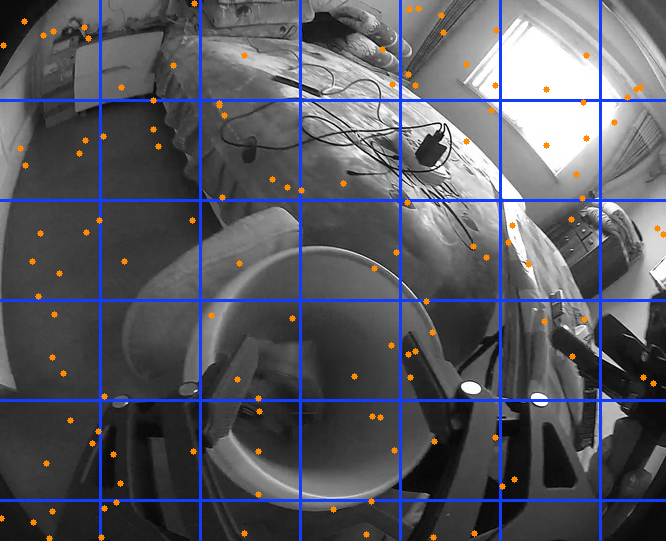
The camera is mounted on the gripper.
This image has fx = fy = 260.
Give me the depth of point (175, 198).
Its depth is about 75.2 cm.
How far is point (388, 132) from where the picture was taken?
About 60.3 cm.
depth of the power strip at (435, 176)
The power strip at (435, 176) sits about 51.7 cm away.
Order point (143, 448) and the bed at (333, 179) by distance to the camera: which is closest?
Looks like point (143, 448).
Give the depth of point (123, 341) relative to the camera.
It's roughly 15.5 cm from the lens.
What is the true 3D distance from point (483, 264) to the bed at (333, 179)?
I get 31.5 cm.
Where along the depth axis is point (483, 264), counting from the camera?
It's 41.8 cm away.
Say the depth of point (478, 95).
Approximately 187.6 cm.
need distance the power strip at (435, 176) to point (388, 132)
About 19.8 cm, straight-line.
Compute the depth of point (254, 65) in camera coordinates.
Roughly 55.0 cm.
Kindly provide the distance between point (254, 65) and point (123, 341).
They're about 78.2 cm apart.
